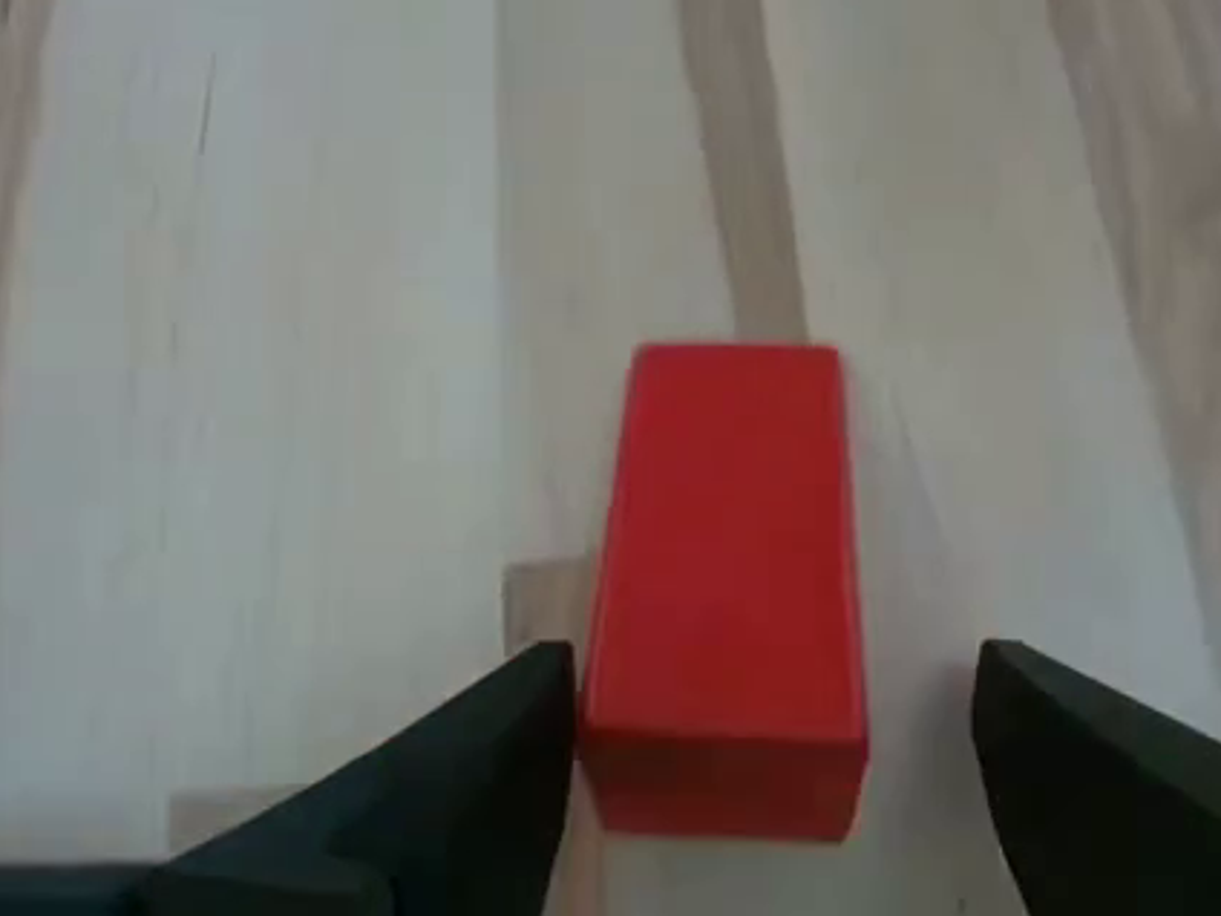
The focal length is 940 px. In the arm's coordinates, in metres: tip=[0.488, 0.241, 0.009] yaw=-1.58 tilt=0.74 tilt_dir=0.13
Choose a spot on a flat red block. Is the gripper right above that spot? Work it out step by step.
Flat red block: at (724, 589)
Where the gripper would land: (779, 685)
Offset right in the picture ~ -0.005 m
Offset up in the picture ~ 0.007 m
Picture right, in the arm's axes = (cos(yaw), sin(yaw)) = (cos(-1.58), sin(-1.58)) = (-0.009, -1.000)
Picture up, in the arm's axes = (-sin(yaw), cos(yaw)) = (1.000, -0.009)
Move = offset right * picture right + offset up * picture up = -0.005 * (-0.009, -1.000) + 0.007 * (1.000, -0.009) = (0.007, 0.005) m
Goal = tip + move = (0.488, 0.241) + (0.007, 0.005) = (0.495, 0.246) m
Distance to move = sqrt(0.007**2 + 0.005**2) = 0.009 m
Lined up (within 0.02 m)? 0.009 < 0.02, so yes
